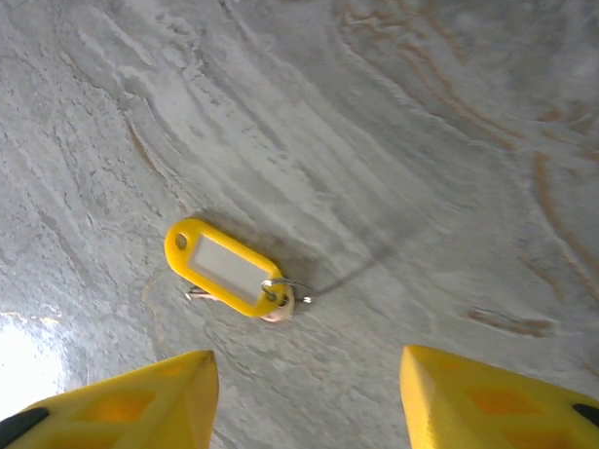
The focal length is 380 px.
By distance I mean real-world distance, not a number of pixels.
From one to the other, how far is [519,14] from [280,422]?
0.152 meters

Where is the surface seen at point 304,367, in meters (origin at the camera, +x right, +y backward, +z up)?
(0.002, -0.136, -0.051)

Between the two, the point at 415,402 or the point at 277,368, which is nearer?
the point at 415,402

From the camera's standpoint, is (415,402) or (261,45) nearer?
(415,402)

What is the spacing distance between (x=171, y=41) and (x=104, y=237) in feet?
0.258

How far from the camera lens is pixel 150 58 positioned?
0.432 ft

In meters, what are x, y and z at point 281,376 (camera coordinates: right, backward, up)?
(-0.006, -0.139, -0.056)

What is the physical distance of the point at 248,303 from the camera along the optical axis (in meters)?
0.133

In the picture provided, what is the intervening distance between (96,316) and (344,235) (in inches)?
4.40

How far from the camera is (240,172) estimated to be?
5.10 inches

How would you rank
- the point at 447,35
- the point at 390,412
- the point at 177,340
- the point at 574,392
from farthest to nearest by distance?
the point at 177,340 → the point at 390,412 → the point at 447,35 → the point at 574,392

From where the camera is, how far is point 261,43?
120 mm

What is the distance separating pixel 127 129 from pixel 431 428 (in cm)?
13.4

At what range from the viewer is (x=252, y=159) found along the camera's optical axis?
12.7 centimetres

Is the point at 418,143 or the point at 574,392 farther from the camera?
the point at 418,143

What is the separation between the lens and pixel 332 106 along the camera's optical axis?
0.117 m

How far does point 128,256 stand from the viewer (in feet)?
0.491

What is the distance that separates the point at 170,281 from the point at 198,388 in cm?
7.2

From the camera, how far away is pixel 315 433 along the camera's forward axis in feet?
0.458

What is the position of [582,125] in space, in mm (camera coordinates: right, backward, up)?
(75, -99, 26)

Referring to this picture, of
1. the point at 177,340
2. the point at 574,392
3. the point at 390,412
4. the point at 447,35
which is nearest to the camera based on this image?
the point at 574,392

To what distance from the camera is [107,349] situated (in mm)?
161

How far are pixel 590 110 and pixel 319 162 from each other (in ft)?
0.244
